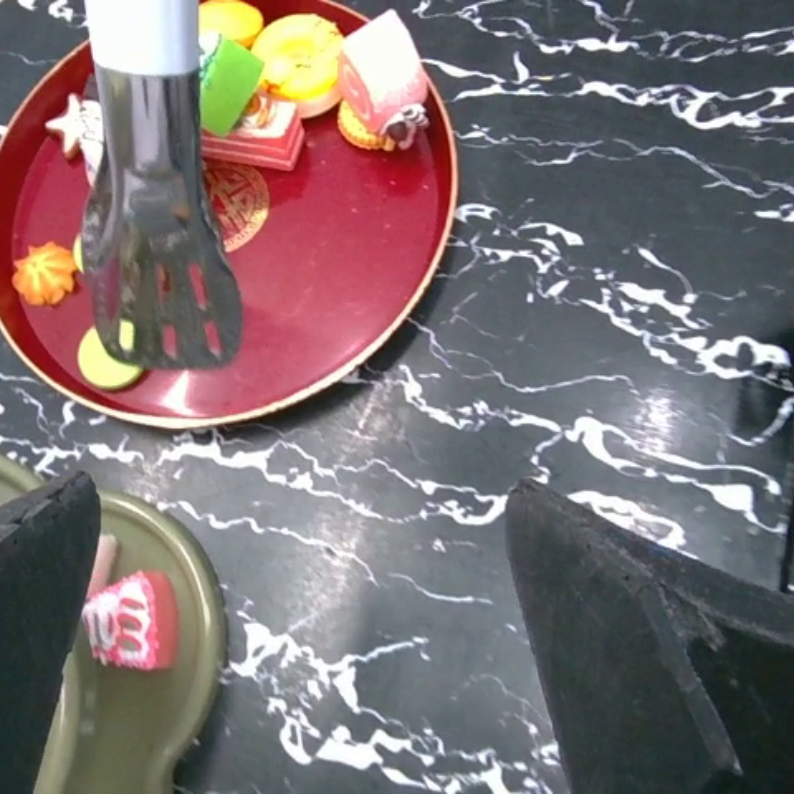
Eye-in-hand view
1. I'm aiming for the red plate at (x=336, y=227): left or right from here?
Right, as far as I can tell.
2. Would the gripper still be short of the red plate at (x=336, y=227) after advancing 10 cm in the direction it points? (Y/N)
Y
